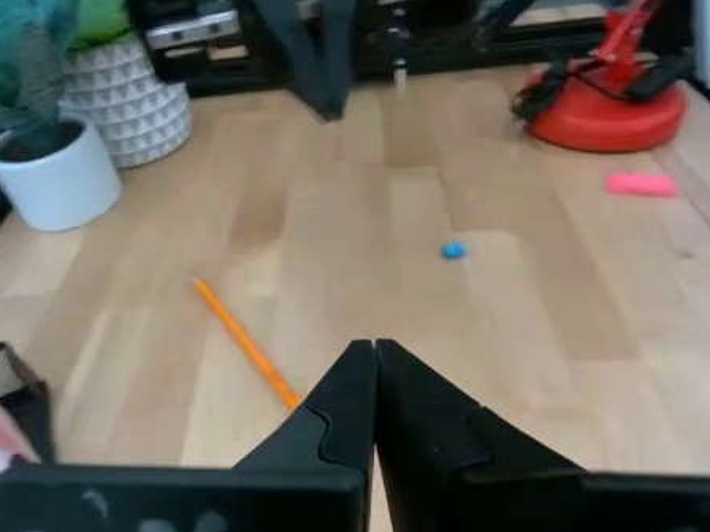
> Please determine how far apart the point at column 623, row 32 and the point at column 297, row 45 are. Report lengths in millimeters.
381 millimeters
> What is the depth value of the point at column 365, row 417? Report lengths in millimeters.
70 millimeters
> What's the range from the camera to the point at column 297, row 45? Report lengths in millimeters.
252 millimeters
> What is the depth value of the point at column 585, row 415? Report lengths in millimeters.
305 millimeters
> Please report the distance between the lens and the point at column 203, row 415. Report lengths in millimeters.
316 millimeters
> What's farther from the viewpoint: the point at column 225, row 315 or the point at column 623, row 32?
the point at column 623, row 32
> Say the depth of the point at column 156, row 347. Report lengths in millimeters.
358 millimeters
